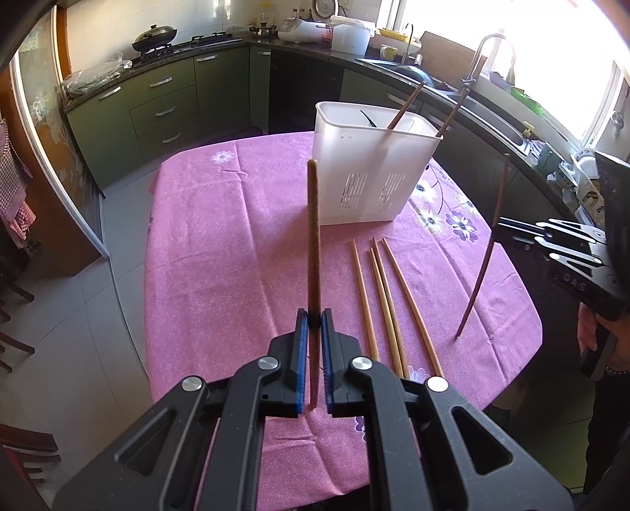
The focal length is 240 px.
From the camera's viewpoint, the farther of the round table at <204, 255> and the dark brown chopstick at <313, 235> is the round table.
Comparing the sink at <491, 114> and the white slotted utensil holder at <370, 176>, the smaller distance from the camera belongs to the white slotted utensil holder.
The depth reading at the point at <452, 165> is 71.8 centimeters.
